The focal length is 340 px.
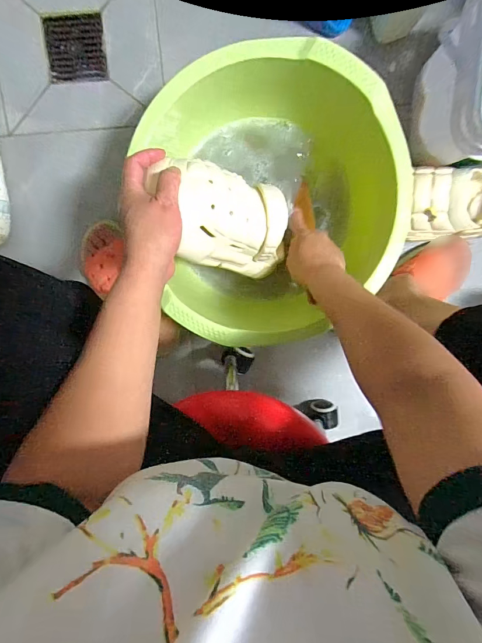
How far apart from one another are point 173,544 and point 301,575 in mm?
69

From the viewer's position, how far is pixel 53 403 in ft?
0.876

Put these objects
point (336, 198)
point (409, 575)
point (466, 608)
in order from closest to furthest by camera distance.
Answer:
point (466, 608) < point (409, 575) < point (336, 198)

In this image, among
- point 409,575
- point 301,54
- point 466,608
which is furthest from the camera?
point 301,54

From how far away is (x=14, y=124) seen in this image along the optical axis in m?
0.575

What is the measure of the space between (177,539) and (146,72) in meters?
0.675

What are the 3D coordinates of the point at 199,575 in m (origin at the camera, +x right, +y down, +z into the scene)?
(-0.020, 0.126, 0.168)

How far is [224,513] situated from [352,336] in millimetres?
227

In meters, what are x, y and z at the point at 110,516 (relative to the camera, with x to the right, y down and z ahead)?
(-0.069, 0.103, 0.179)

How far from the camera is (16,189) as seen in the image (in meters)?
0.592

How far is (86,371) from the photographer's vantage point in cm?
27.3

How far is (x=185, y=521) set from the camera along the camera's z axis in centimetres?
19.1

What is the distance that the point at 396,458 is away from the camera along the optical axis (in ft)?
0.914

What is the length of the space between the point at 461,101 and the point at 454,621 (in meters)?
0.534

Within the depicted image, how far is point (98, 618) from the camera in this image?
5.43 inches

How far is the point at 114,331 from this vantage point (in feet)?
0.946

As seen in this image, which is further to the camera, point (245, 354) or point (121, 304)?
point (245, 354)

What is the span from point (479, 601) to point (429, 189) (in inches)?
20.40

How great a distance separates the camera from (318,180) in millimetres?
569

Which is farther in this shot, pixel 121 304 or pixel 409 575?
pixel 121 304

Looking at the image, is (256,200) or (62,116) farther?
(62,116)

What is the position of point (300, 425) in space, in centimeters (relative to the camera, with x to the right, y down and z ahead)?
(8.0, 13.9, 45.3)

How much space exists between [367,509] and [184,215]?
1.021 feet
